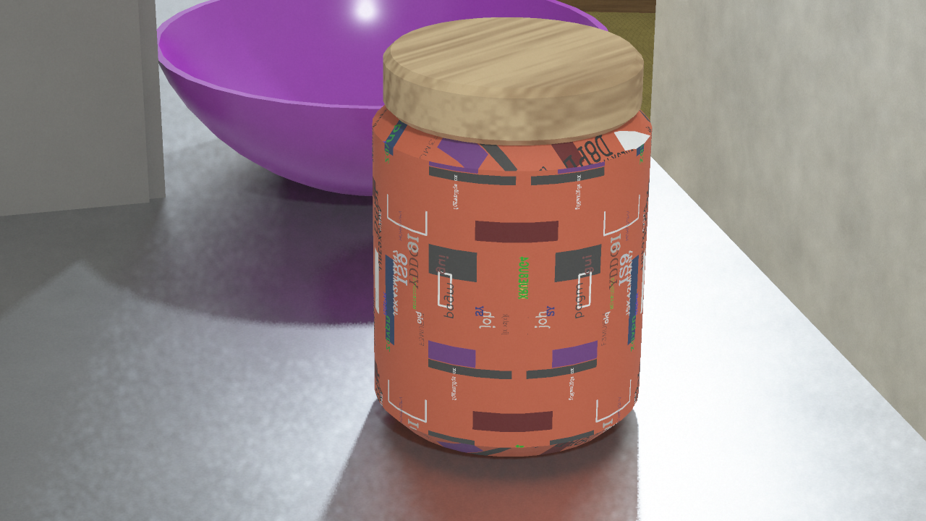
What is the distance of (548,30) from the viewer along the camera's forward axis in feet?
1.731

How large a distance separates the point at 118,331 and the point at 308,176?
4.52 inches

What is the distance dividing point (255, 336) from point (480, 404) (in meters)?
0.106

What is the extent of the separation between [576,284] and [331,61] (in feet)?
1.011

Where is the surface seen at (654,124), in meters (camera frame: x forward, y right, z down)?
(1.509, 0.149, -0.105)

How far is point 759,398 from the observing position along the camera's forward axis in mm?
554

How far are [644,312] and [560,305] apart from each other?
0.374 ft

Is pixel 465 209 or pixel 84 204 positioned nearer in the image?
pixel 465 209

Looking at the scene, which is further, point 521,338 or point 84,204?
point 84,204

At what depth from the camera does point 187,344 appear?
584 mm

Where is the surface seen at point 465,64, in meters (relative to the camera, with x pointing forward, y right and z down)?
(0.498, 0.001, -0.050)

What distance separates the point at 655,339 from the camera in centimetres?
59.1

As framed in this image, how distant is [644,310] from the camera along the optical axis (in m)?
0.610

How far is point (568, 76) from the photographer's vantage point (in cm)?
48.9

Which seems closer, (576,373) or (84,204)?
(576,373)

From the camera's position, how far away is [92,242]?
657 millimetres

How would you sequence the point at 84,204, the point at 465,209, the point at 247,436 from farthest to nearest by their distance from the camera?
the point at 84,204
the point at 247,436
the point at 465,209

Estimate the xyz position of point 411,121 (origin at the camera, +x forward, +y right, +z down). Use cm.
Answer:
(49.4, -1.3, -3.5)

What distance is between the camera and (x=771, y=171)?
4.206 ft

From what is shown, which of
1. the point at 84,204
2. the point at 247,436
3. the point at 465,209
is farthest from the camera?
the point at 84,204

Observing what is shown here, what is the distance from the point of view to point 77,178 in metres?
0.682

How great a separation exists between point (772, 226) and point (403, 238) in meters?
0.814

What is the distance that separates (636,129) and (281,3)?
307 mm
